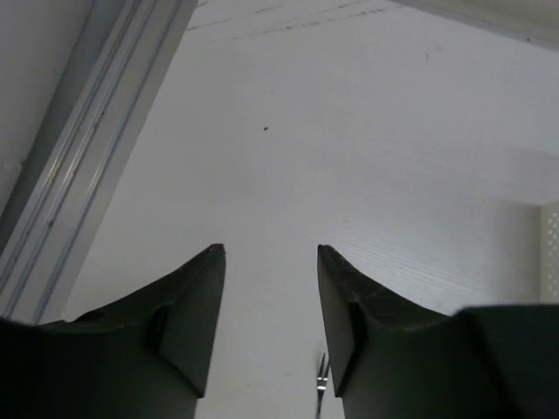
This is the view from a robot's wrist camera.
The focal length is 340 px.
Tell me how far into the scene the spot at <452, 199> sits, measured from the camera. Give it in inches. 15.2 in
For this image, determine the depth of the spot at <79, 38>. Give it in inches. 17.1 in
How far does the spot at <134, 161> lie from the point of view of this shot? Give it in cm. 37.6 cm
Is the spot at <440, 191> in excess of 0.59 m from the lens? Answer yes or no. no
